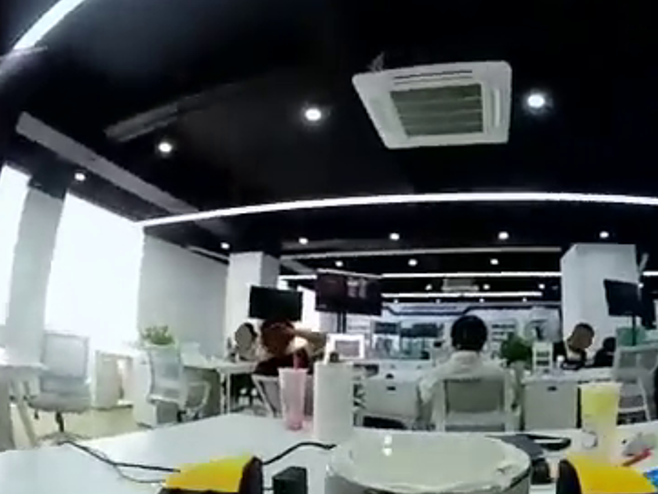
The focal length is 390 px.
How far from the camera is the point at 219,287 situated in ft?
22.704

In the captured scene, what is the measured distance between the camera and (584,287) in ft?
14.683

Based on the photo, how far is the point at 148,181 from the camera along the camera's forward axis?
172.71 inches

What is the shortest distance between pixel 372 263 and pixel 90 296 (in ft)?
13.932

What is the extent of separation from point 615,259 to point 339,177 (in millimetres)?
4046

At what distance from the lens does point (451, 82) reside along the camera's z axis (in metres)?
2.168

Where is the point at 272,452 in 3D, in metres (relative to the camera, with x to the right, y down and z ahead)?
(-0.145, 0.452, 0.769)

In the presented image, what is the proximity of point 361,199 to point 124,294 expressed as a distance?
3708 mm

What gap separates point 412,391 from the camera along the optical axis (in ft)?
8.195

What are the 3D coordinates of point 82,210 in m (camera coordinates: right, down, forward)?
(-3.457, -0.589, 4.539)

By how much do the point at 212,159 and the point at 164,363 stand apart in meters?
2.158

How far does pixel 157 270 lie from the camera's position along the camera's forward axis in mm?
5731

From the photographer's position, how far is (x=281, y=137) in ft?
11.632

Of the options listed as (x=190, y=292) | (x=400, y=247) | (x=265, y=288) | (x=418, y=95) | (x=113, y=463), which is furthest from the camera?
(x=190, y=292)

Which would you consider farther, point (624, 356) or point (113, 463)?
point (624, 356)

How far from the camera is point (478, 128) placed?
257.4cm

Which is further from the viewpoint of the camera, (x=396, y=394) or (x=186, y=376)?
(x=186, y=376)
